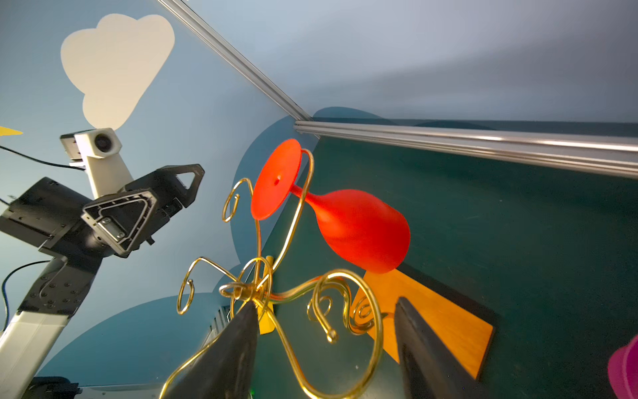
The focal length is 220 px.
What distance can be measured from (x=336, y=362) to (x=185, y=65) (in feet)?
2.633

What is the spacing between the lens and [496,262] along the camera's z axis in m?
0.343

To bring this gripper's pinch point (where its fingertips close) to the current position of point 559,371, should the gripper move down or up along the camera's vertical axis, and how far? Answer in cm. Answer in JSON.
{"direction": "down", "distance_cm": 15.1}

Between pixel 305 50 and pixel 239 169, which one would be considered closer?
pixel 305 50

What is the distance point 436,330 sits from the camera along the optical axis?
34.6 cm

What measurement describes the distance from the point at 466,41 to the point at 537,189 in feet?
0.780

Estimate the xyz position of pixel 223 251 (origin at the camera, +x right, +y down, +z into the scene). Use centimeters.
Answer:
(-35.7, 22.0, 82.3)

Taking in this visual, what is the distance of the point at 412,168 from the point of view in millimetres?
515

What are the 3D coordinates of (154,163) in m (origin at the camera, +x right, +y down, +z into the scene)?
(-0.485, -0.065, 0.654)

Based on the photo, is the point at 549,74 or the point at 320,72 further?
the point at 320,72

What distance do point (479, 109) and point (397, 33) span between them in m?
0.184

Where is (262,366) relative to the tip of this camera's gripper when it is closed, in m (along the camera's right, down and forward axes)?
(-0.153, 0.394, 0.501)

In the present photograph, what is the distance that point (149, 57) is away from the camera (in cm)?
59.7

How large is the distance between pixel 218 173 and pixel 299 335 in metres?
0.525

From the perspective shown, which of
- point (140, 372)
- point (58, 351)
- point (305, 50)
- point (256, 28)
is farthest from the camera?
point (140, 372)

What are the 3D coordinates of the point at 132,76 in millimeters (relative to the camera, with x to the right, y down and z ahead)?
(-494, -271, 588)

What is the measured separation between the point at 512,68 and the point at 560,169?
6.71 inches

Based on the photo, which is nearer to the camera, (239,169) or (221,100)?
(221,100)

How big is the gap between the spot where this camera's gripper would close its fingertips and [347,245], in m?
0.149

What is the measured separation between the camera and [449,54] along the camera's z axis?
0.317m

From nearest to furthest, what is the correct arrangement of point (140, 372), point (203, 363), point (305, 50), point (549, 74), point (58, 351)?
point (203, 363) < point (549, 74) < point (305, 50) < point (58, 351) < point (140, 372)

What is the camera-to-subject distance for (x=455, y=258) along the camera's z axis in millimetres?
383

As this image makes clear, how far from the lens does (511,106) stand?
0.337m

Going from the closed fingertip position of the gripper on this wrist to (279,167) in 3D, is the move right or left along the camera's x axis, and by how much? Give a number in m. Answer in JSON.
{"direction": "left", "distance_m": 0.039}

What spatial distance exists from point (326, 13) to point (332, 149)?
0.433m

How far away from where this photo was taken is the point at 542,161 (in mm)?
307

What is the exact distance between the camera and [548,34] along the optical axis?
0.768ft
